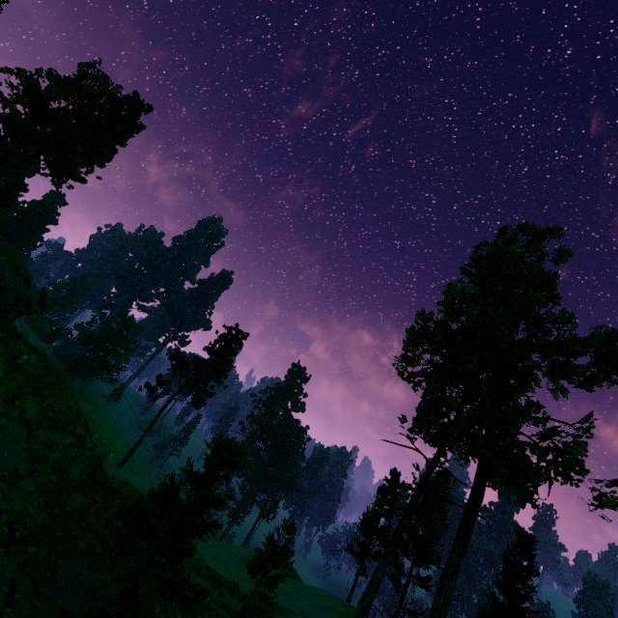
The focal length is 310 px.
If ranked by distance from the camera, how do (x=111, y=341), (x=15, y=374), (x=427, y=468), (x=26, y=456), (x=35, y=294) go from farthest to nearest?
(x=111, y=341) → (x=427, y=468) → (x=35, y=294) → (x=15, y=374) → (x=26, y=456)

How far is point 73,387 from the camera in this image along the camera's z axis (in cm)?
4991

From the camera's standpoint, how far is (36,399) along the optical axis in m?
14.6

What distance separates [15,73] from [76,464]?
5312cm

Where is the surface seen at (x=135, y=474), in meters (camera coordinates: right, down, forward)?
(-27.36, 26.14, 48.78)

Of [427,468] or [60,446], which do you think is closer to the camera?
[60,446]

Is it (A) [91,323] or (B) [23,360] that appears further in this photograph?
(A) [91,323]

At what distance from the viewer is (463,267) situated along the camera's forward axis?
30.0m

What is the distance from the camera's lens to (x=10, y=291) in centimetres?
1280

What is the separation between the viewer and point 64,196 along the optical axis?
258 feet

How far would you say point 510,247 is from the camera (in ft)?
90.2

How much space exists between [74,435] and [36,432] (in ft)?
9.37

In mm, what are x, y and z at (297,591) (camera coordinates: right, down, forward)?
(-1318, 33535, 36688)

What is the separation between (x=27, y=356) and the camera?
1562cm

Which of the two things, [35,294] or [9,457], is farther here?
[35,294]

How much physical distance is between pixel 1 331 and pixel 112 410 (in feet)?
238

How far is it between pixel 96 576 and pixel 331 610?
27843 millimetres

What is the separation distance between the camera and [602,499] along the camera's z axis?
1523 centimetres

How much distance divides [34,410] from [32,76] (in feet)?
173

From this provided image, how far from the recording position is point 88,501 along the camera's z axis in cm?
1578

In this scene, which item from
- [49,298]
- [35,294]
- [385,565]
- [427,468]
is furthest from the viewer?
[49,298]

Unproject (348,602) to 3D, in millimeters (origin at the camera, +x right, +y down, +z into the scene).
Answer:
(4683, 35092, 37000)

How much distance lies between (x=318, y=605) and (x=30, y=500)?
106 ft
